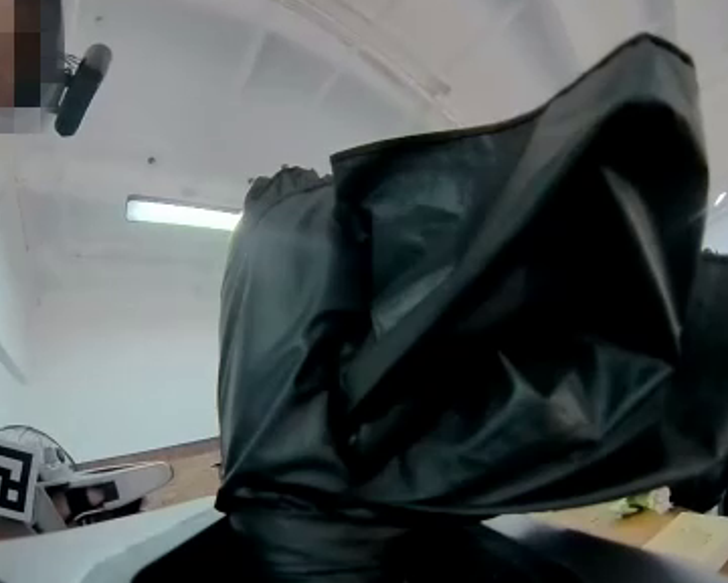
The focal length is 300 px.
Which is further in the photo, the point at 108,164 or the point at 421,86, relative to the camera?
the point at 421,86

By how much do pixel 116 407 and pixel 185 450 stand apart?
683mm

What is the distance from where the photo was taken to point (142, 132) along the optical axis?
1.600 meters

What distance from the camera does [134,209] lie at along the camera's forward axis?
1.539m

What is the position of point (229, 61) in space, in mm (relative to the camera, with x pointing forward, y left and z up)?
(1555, 769, 1404)

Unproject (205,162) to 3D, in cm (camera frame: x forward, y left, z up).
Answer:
(202.8, 113.4, 96.8)

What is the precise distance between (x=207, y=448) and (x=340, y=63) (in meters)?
3.166

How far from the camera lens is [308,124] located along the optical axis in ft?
7.243

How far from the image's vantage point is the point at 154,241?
7.274 ft

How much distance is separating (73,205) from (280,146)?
5.145 feet

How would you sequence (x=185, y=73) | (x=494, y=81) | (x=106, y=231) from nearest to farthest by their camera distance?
(x=185, y=73), (x=106, y=231), (x=494, y=81)

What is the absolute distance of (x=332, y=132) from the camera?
236.4cm

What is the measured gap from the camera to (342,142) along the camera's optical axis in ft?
8.140

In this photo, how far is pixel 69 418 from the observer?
157.9 cm

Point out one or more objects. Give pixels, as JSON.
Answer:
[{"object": "crumpled canopy", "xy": [502, 324]}]

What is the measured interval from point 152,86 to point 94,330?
182.0 cm

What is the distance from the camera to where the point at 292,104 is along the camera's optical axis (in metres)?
2.004

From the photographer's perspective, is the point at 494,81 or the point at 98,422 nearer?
the point at 98,422
